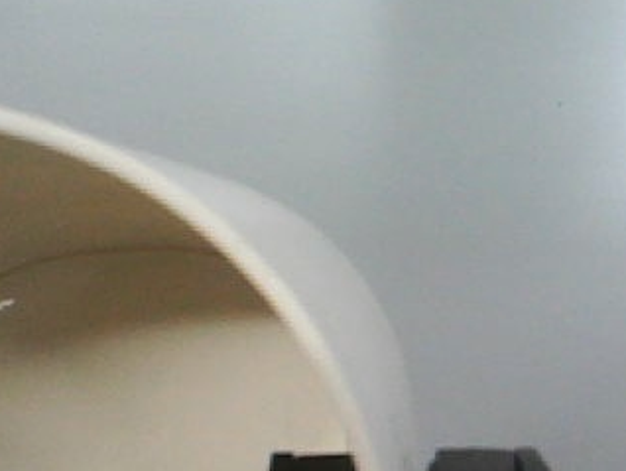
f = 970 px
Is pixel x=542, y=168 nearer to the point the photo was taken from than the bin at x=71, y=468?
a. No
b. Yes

a.

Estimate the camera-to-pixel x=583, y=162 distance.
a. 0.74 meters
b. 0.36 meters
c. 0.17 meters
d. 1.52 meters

d.

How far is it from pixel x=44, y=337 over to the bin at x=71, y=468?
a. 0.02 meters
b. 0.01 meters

a.

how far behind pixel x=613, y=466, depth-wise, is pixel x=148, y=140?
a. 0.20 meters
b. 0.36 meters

b.

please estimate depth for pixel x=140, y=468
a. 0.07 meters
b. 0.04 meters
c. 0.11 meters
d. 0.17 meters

d.

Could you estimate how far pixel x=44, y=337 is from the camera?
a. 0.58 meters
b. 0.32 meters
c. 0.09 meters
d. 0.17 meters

d.

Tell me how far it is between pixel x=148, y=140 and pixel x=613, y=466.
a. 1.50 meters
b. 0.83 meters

b.

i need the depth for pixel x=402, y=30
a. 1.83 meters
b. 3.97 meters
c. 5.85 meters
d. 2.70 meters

a.

